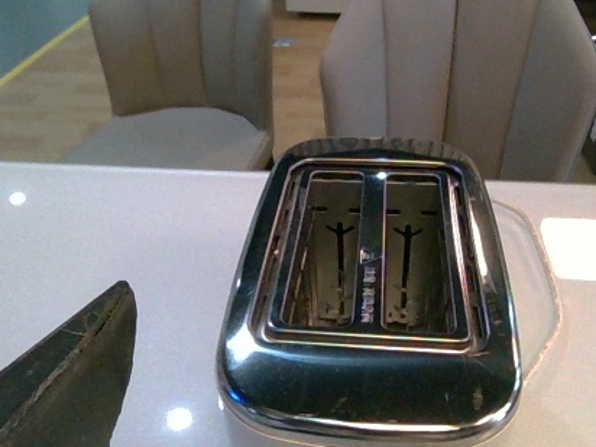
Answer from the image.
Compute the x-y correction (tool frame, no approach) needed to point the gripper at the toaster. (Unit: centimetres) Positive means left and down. [-1.5, +14.0]
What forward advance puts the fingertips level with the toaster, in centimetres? 13.4
